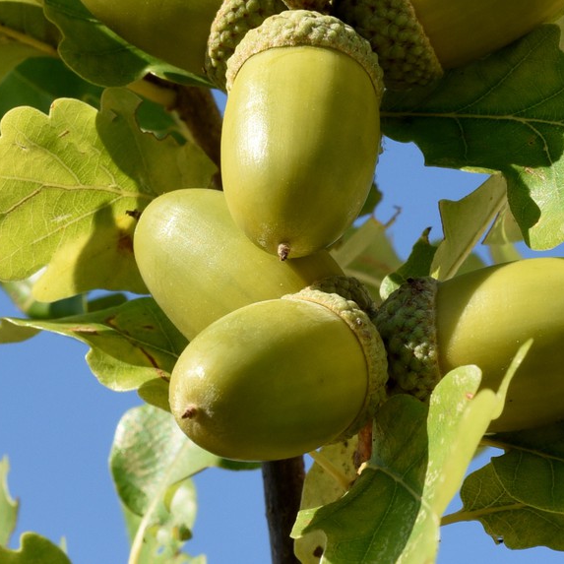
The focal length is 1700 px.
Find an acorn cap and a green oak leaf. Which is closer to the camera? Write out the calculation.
Acorn cap: pixel (306, 36), depth ~ 17.8 cm
Green oak leaf: pixel (63, 192), depth ~ 20.1 cm
Depths: 17.8 < 20.1
Closer: acorn cap
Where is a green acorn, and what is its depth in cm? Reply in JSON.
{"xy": [516, 310], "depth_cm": 16.9}
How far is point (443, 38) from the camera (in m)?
0.184
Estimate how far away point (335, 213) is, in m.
0.168
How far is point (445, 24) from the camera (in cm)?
18.3
